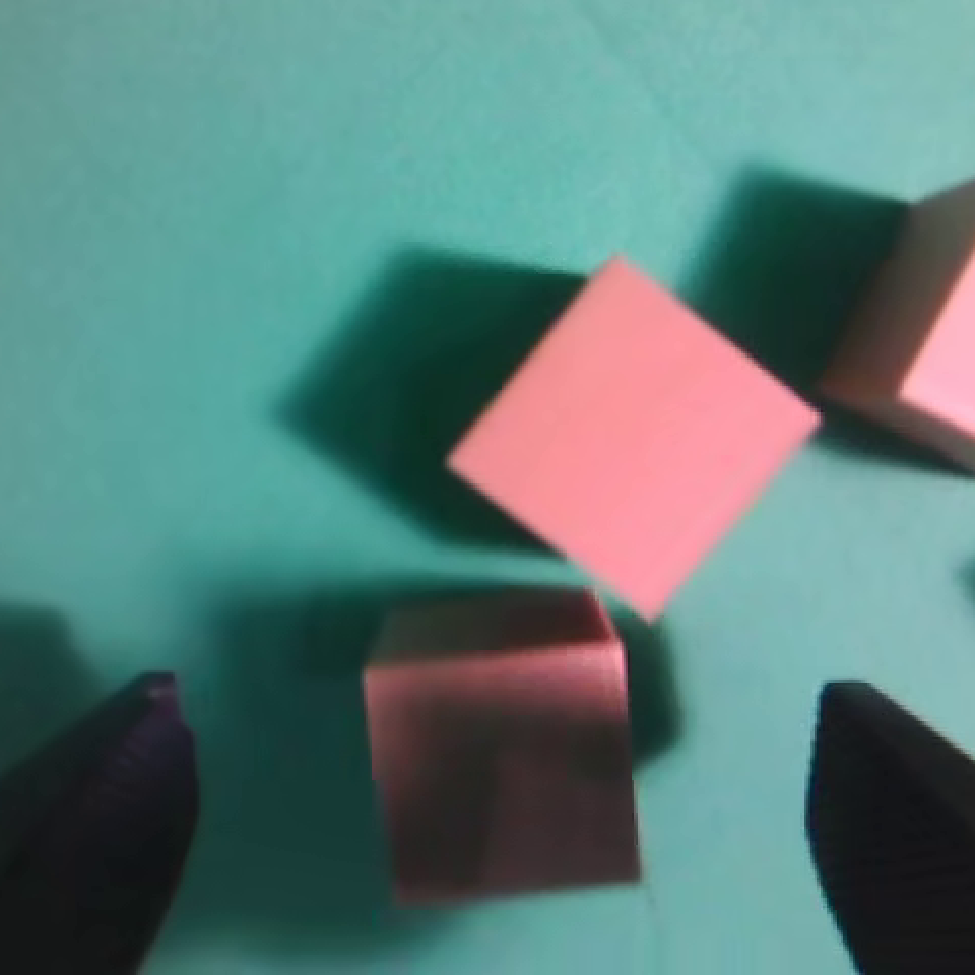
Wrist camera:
What gripper opening do I need for the pink cube at <638, 431>?
I'd estimate 0.030 m.
please estimate depth for the pink cube at <638, 431>
Roughly 0.113 m.
